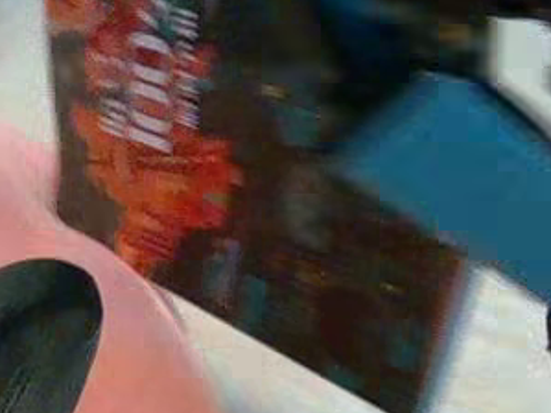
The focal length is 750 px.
Point (234, 227) is how far from the camera?
1. 27 centimetres
2. 49 centimetres
1.
which is nearer, point (203, 279) or point (67, 299)
1. point (203, 279)
2. point (67, 299)
2.
Tell me if point (72, 11) is farther away than point (98, 308).
1. Yes
2. No
1.
please estimate depth for point (107, 211)
1. 9 centimetres
2. 32 centimetres
3. 21 centimetres
4. 14 centimetres
2.
what depth is point (198, 192) at
1. 28 centimetres
2. 5 centimetres
3. 9 centimetres
4. 16 centimetres
1.
How long would a straight line from point (98, 308) to point (203, 279) be?
1. 32 centimetres
2. 19 centimetres
3. 11 centimetres
2.
How far from point (107, 211) is point (198, 192)?
1. 6 centimetres
2. 4 centimetres
3. 13 centimetres
4. 9 centimetres
1.
